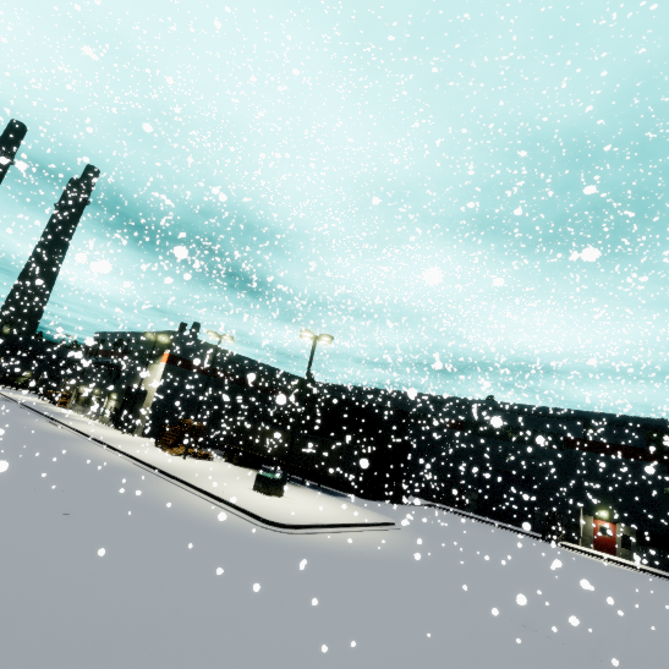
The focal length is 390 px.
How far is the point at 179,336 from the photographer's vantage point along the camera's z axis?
40914mm

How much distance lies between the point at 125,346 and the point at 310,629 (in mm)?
45927

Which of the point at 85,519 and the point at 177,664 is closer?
the point at 177,664

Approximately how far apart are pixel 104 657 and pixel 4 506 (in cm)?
850

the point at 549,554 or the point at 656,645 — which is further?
the point at 549,554

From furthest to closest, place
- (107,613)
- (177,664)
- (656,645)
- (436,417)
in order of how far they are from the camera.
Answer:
(436,417), (656,645), (107,613), (177,664)

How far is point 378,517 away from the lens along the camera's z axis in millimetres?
24142

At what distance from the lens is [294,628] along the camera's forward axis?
9045mm

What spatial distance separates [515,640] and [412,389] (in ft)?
36.4

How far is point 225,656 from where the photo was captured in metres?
7.40

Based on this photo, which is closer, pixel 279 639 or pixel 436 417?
pixel 279 639

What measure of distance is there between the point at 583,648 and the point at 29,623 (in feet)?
46.3

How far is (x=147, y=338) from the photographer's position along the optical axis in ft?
145

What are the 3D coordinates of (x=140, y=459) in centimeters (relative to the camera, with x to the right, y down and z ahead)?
(-1245, 796, 2500)

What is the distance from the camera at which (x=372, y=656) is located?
28.4ft

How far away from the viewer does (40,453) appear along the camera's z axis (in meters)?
21.2

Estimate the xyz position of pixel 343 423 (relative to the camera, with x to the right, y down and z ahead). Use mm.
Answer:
(721, 8505, 37770)

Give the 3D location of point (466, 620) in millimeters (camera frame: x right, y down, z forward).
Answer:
(3823, 8349, 11960)

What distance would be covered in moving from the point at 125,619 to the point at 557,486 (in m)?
37.0

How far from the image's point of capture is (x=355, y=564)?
583 inches

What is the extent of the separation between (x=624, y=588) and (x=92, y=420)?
50.1m

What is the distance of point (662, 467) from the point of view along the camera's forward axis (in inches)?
1246

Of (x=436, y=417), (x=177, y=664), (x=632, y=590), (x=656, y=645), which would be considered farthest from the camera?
(x=436, y=417)
